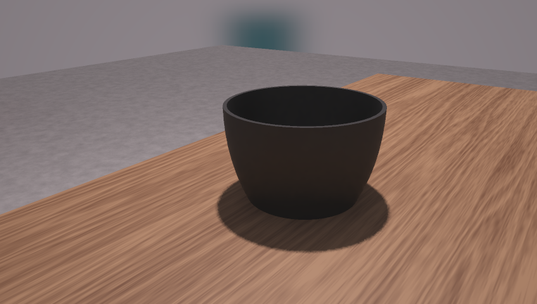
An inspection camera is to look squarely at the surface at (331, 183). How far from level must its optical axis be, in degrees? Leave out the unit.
12
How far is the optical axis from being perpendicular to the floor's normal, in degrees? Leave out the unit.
22
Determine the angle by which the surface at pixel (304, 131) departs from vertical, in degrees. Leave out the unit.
0
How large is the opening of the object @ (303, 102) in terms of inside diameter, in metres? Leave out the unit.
0.12
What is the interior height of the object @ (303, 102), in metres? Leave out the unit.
0.08
